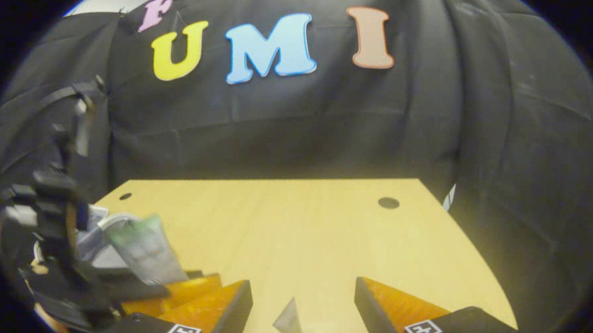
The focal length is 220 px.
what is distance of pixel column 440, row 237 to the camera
Around 31.7 cm
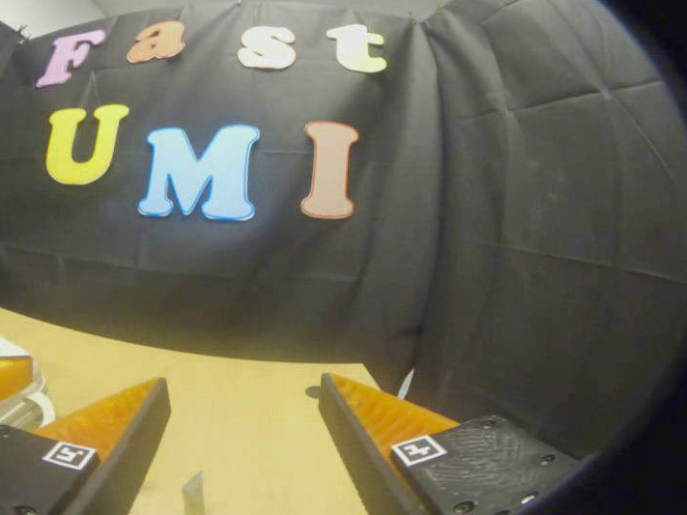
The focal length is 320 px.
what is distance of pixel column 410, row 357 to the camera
Around 90.8 cm
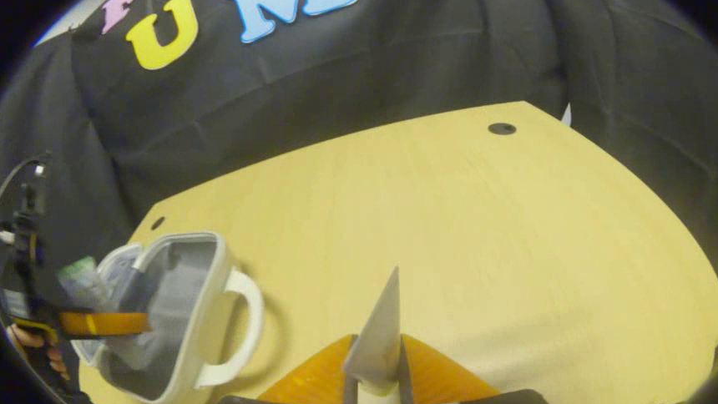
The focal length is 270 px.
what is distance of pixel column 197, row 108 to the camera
Around 67.1 cm
